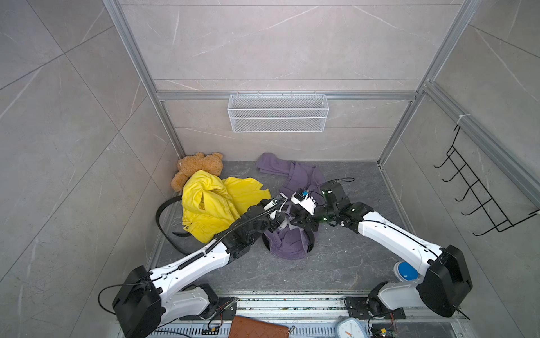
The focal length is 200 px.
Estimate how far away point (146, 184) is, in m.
0.91
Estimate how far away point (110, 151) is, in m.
0.70
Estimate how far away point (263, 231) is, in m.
0.64
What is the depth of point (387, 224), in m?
0.53
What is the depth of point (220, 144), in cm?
117.2
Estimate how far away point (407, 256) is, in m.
0.47
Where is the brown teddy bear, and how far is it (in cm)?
(213, 163), 108.8 cm
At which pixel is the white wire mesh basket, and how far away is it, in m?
(252, 117), 0.951 m
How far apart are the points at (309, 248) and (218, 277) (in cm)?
38.5
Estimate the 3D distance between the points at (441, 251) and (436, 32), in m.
0.81
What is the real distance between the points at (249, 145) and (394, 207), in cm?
85.0
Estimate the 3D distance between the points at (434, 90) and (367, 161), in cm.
49.9
